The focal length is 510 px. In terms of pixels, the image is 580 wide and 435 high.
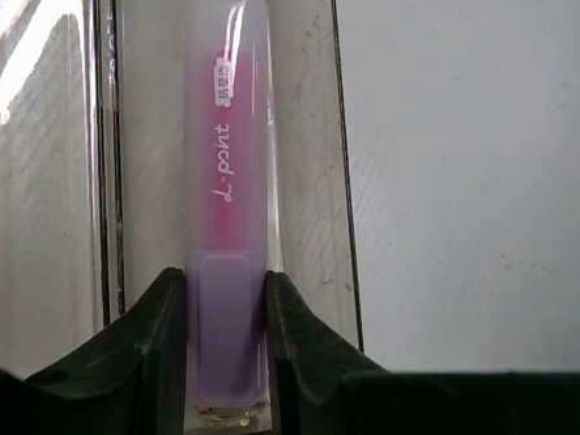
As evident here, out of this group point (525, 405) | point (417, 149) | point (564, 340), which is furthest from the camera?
point (564, 340)

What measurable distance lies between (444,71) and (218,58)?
0.18 meters

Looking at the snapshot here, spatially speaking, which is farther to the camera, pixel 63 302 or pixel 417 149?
pixel 417 149

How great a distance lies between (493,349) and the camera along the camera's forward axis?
0.879 feet

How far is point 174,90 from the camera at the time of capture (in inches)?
8.48

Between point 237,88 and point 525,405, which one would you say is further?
point 237,88

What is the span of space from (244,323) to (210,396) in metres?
0.02

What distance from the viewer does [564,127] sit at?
0.31 metres

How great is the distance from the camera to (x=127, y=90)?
0.677 ft

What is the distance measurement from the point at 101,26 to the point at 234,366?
0.15 m

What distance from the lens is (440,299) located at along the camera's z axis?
0.26 metres

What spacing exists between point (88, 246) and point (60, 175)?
0.096 ft

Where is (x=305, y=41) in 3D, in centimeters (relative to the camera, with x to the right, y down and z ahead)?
(0.6, -7.0, 20.5)

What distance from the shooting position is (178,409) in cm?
10.7

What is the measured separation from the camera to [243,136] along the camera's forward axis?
5.29 inches

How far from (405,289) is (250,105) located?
0.486 ft

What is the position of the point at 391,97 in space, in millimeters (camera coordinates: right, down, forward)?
(50, -60, 260)

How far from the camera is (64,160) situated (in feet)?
0.64

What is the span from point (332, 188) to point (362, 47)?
0.10 metres

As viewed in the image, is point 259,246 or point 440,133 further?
point 440,133

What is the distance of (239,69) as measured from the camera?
13.4 cm

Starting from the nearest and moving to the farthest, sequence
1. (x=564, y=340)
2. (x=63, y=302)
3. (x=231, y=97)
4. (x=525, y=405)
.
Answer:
1. (x=525, y=405)
2. (x=231, y=97)
3. (x=63, y=302)
4. (x=564, y=340)

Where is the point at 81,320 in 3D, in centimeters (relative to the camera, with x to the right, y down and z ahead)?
(-8.0, 4.0, 19.0)
